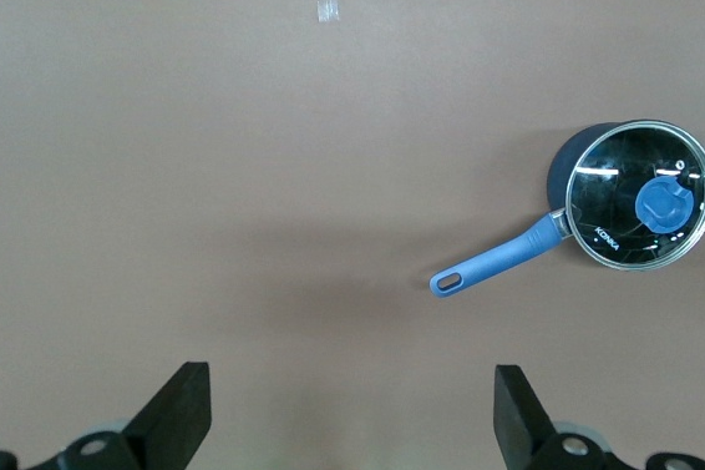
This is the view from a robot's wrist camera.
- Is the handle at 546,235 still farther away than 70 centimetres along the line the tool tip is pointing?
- nope
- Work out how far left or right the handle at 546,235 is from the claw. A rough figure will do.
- right by 19 centimetres
